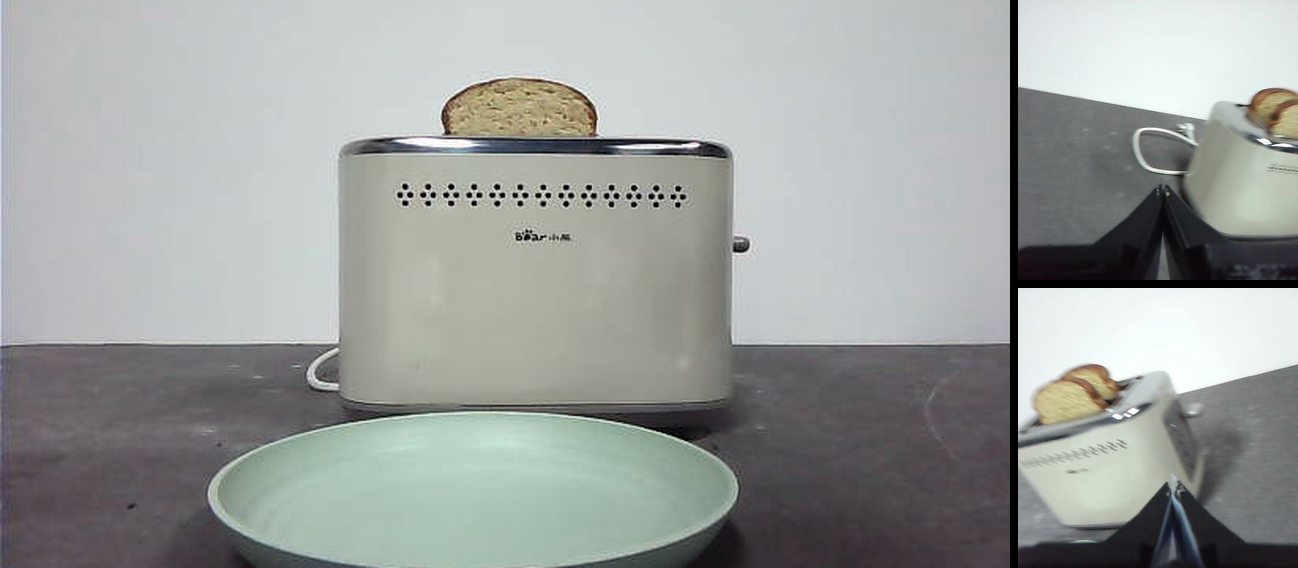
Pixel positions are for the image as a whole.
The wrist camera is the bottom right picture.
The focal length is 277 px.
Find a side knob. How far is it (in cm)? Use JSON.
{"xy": [1192, 409], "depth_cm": 39.2}
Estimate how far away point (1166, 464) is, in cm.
34.7
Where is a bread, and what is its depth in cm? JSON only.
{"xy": [1063, 402], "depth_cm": 36.0}
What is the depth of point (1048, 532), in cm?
47.7
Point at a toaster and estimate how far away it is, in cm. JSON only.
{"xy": [1107, 473], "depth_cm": 35.2}
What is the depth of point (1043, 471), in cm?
37.7
